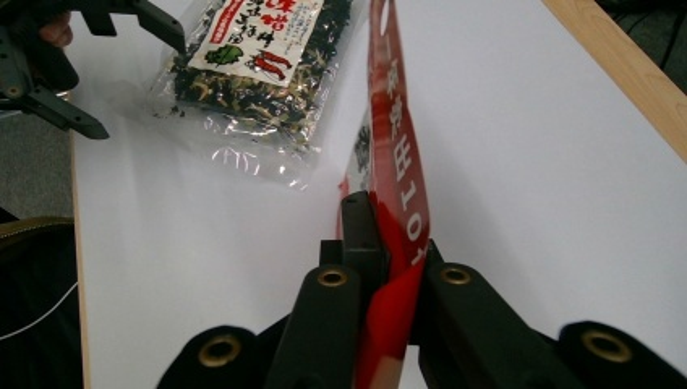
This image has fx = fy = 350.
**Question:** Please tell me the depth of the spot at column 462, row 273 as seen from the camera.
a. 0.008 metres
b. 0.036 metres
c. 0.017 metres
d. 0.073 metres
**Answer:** d

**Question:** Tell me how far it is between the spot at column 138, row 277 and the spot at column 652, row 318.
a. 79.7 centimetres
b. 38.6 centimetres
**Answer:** b

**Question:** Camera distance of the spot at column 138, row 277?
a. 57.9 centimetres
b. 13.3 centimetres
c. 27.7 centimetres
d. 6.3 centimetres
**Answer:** c

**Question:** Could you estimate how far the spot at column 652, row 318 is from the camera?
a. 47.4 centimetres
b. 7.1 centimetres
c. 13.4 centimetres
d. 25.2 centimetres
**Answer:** d

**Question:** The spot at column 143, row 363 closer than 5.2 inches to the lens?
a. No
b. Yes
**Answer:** a

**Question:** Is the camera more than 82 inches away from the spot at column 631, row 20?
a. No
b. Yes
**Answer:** a

